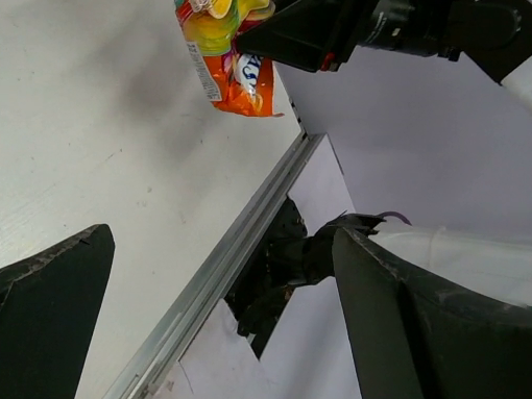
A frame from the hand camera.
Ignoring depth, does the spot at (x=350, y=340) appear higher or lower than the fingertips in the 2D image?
Lower
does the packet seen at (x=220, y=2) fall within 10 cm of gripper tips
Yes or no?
No
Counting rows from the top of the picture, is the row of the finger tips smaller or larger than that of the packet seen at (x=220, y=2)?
Larger
